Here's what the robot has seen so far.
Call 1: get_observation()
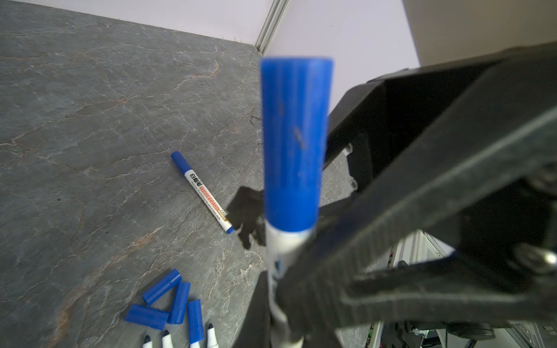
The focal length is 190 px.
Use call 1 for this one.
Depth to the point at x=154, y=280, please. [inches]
8.1 inches
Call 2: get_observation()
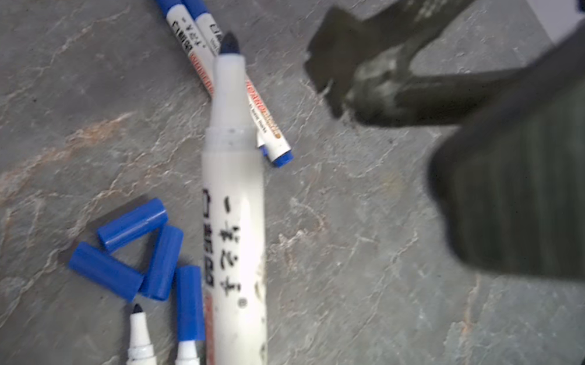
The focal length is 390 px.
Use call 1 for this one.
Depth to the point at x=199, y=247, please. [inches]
9.7 inches
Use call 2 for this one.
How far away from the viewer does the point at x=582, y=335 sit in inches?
14.3 inches
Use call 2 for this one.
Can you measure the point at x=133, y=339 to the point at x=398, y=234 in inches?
7.5 inches
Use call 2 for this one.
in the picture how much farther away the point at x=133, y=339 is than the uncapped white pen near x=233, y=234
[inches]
3.5 inches
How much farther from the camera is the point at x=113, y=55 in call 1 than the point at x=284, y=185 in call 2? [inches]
3.3 inches
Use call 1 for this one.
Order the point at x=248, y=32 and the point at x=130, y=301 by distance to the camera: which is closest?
The point at x=130, y=301
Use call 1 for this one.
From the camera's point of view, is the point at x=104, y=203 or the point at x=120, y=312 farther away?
The point at x=104, y=203
